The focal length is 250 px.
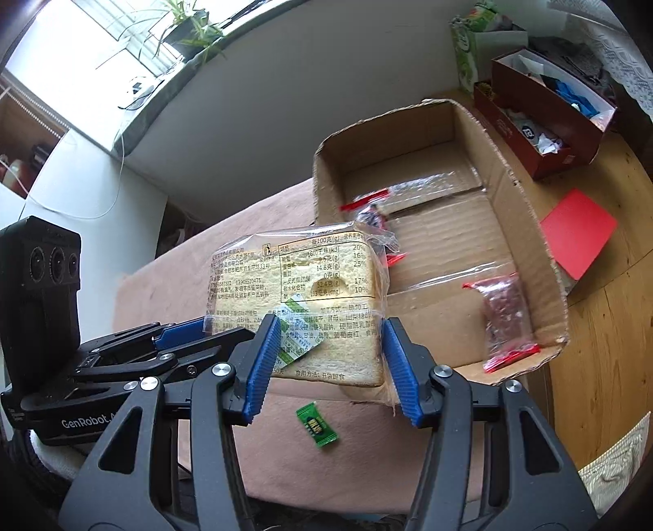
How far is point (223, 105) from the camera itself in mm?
564

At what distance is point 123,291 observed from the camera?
49.5 centimetres

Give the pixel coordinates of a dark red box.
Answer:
[543,114]

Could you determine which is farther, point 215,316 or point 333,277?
point 215,316

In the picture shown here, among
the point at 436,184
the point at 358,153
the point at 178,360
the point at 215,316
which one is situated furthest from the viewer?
the point at 358,153

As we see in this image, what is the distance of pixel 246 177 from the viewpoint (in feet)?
2.753

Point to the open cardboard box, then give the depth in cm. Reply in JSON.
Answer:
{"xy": [527, 229], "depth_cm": 15.2}

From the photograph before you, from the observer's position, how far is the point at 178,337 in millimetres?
140

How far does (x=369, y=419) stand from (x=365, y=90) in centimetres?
75.2

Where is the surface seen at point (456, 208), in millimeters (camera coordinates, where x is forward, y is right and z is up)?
(227, 129, 50)

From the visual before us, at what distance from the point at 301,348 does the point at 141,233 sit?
33.34 inches

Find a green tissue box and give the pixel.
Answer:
[469,45]

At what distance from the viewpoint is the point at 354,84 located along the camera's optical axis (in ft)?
1.904

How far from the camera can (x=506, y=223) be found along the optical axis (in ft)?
0.613

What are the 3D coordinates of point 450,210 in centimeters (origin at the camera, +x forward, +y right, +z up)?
(22.9, 12.3, 4.8)

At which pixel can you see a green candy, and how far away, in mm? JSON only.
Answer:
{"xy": [317, 425], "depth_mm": 208}

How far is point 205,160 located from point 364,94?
1.791 ft

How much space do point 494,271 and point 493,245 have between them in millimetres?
26

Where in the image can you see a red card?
(578,231)

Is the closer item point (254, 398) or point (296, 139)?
point (254, 398)

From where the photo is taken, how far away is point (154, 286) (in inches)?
16.54

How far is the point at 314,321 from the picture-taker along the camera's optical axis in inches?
4.64
